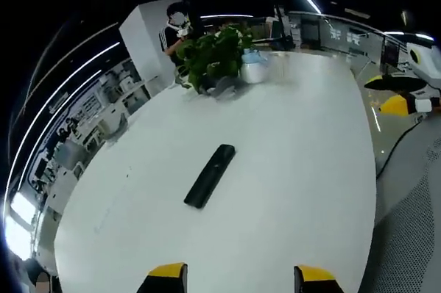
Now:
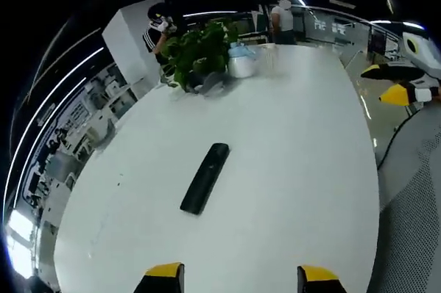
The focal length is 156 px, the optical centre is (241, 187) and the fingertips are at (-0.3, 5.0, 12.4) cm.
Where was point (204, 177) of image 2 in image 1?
[209, 175]
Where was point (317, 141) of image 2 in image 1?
[320, 147]
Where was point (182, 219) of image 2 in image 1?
[185, 213]
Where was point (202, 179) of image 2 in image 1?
[207, 177]
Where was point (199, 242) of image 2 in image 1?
[200, 236]
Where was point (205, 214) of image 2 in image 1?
[207, 209]
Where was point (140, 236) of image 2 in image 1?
[144, 228]
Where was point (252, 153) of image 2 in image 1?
[257, 156]
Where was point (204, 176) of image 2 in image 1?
[209, 174]
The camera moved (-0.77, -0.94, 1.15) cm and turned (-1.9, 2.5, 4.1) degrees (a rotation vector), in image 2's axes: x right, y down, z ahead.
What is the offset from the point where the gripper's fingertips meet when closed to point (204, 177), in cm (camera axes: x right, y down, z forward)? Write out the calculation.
Same point in image 1: (209, 175)
Lens distortion: small
With the camera's turn undone = (209, 175) rotated by (1.9, -2.5, -4.1) degrees = (201, 172)
Shift in y = 172 - 177 = -5 px, too small to triangulate
Depth ≈ 27.0 cm
Right of the camera ≈ -6.7 cm
Down from the camera ≈ -1.9 cm
Offset = (right, down, depth) - fingertips = (-6.7, -1.9, 27.0) - (-0.3, 5.0, 12.4) = (-6.4, -6.9, 14.6) cm
Between the fingers? no
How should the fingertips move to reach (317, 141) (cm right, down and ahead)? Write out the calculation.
Same point in image 1: (320, 147)
Lens distortion: too large to triangulate
Depth ≈ 27.8 cm
Right of the camera ≈ 15.3 cm
Down from the camera ≈ -9.4 cm
Offset = (right, down, depth) - fingertips = (15.3, -9.4, 27.8) - (-0.3, 5.0, 12.4) = (15.6, -14.4, 15.4) cm
Between the fingers? no
